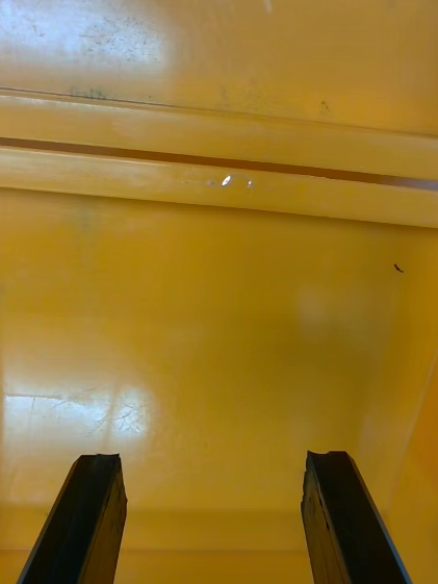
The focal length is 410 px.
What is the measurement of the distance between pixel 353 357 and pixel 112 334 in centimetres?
15.2

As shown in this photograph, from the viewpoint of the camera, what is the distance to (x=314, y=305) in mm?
250

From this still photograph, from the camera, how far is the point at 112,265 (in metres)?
0.230

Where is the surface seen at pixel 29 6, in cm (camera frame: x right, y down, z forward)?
(-8.8, -13.2, 18.1)

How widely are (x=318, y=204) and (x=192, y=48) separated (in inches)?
4.09

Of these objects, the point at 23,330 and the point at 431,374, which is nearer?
the point at 23,330

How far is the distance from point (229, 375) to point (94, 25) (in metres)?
0.205

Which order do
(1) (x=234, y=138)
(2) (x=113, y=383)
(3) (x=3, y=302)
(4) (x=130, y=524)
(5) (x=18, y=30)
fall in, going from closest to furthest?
(1) (x=234, y=138)
(5) (x=18, y=30)
(3) (x=3, y=302)
(2) (x=113, y=383)
(4) (x=130, y=524)

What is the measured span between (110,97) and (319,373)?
0.203m

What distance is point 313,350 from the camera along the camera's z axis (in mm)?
261

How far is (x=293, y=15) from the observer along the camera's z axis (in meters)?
0.190

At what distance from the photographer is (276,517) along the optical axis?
311mm

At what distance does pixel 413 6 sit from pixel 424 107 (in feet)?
0.158

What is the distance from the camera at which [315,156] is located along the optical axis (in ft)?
0.506

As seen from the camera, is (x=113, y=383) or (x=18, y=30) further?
(x=113, y=383)

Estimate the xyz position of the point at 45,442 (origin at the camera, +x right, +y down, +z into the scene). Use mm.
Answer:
(-114, 99, 271)

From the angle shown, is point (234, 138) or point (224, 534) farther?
point (224, 534)

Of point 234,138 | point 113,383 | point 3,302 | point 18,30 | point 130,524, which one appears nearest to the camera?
point 234,138

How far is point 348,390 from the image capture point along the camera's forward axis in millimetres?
275

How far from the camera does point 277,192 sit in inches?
6.21

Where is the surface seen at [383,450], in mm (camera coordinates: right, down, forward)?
(117, 113, 296)

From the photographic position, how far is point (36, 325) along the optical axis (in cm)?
24.0

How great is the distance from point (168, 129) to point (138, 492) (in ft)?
0.822
